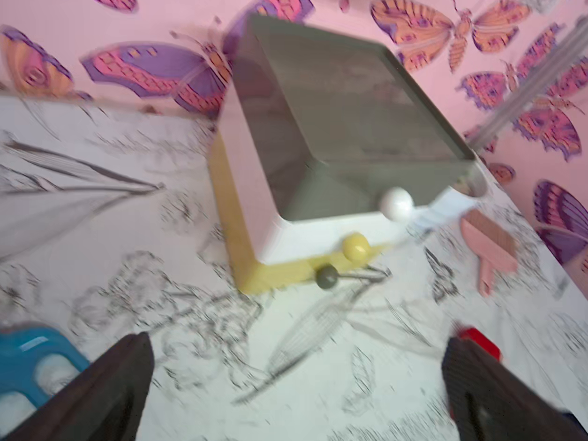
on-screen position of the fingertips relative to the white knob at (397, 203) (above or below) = Below.
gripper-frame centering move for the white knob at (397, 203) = Right by 9 cm / down by 6 cm.
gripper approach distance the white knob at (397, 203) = 17 cm.
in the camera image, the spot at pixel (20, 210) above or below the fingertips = Above.
